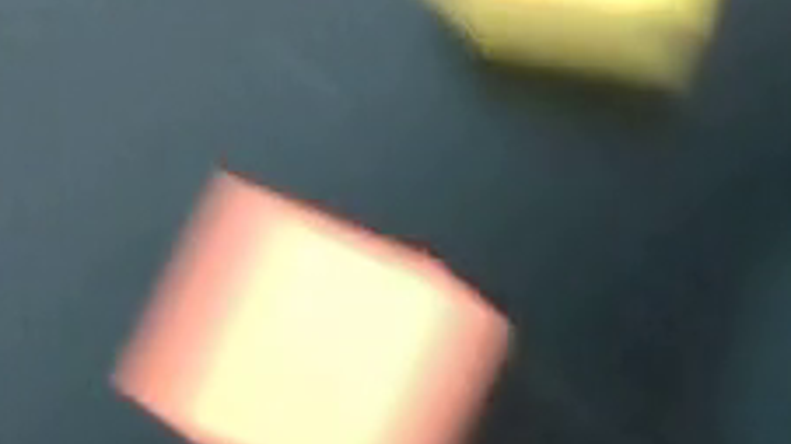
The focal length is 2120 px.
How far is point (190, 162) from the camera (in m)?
0.351
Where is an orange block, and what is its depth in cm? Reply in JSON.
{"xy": [316, 351], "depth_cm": 29.8}
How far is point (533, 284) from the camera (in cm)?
34.7
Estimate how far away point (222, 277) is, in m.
0.301
